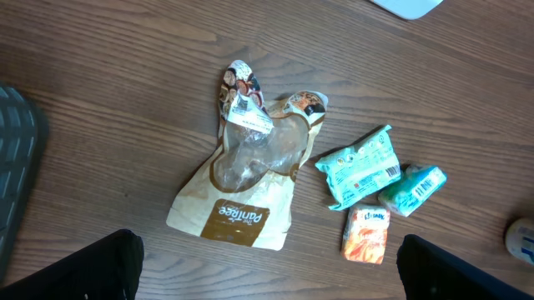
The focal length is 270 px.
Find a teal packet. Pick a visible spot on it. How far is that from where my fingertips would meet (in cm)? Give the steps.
Where the fingertips would meet: pixel (265, 246), depth ≈ 9.5 cm
Teal packet: pixel (360, 167), depth ≈ 35.2 cm
Ahead = object depth - fingertip depth = 35.2 - 9.5 = 25.7 cm
Right of the fingertips ≈ 12.1 cm
Down from the fingertips ≈ -1.1 cm
Distance = √(ahead² + right² + down²) = √(25.7² + 12.1² + (-1.1)²) = 28.4 cm
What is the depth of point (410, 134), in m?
0.390
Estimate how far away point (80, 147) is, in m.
0.316
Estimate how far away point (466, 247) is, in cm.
42.3
